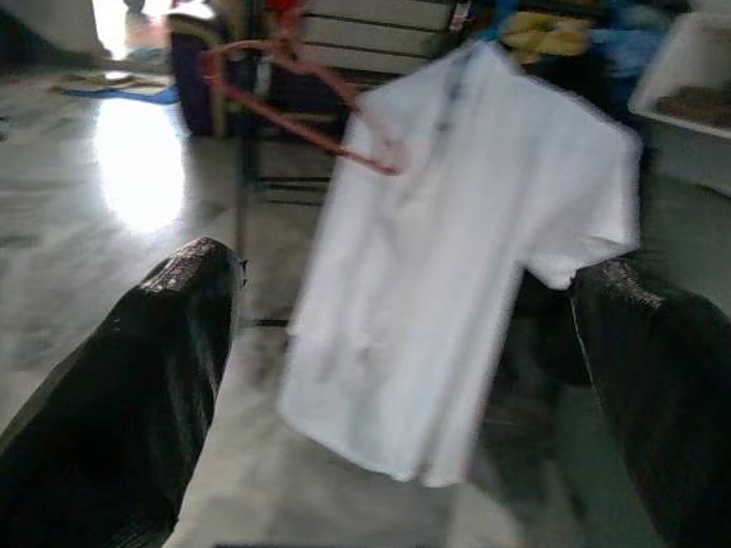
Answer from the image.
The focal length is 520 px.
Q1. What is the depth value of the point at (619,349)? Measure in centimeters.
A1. roughly 9 cm

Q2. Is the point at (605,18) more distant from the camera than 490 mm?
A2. yes

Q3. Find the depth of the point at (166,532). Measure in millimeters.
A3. roughly 77 mm

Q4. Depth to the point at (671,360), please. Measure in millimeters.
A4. roughly 73 mm

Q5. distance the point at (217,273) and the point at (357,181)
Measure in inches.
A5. roughly 27 in

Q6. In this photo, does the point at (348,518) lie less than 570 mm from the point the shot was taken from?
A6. no

